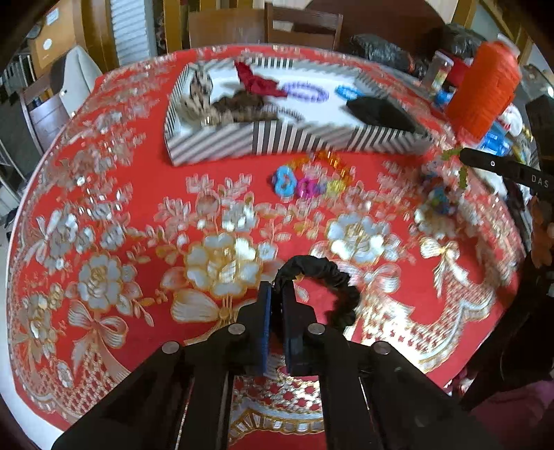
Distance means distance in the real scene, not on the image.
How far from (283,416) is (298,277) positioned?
99 mm

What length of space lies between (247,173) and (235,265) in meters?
0.087

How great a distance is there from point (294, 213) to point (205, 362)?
133 millimetres

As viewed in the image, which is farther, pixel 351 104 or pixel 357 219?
pixel 351 104

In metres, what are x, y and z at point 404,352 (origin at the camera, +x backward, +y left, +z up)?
(-0.125, -0.100, -0.094)

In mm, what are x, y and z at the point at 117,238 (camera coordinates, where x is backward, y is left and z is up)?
(-142, 134, -5)

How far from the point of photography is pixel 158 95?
10.19 inches

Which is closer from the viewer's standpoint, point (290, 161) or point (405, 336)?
point (405, 336)

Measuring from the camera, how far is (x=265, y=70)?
0.962ft

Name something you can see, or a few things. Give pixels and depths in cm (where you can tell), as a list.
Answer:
- red tablecloth [103,194]: 16.0 cm
- black cloth [380,112]: 23.5 cm
- red bow [258,82]: 21.9 cm
- striped tray [298,138]: 18.9 cm
- purple bracelet [305,92]
- black scrunchie [325,280]: 14.4 cm

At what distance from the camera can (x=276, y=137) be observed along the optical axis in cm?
18.2

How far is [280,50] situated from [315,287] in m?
0.612

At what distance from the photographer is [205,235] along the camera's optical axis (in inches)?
6.07

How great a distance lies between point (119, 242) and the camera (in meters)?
0.141

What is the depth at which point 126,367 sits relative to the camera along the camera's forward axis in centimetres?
9.8

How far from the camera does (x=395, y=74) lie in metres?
0.534

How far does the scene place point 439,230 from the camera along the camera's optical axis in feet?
0.615
